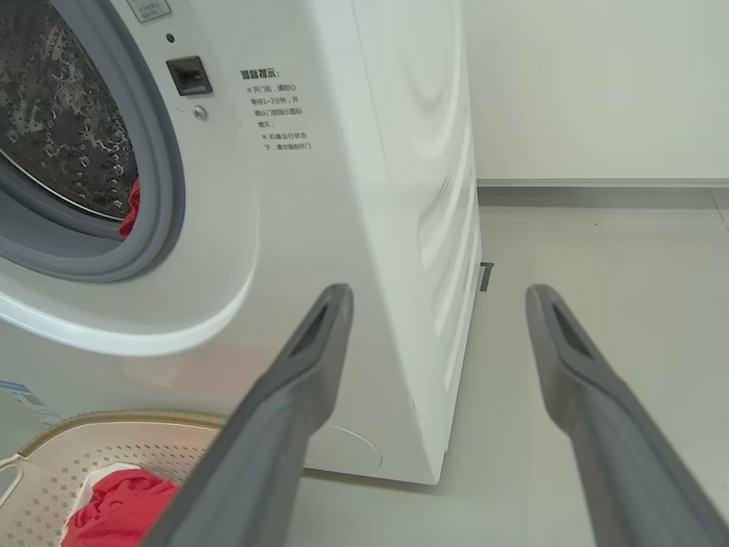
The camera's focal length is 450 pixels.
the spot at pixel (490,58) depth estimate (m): 0.781
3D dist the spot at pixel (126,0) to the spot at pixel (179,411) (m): 0.415
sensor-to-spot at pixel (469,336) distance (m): 0.698
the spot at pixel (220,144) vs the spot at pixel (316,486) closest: spot at pixel (220,144)
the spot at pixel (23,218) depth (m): 0.478
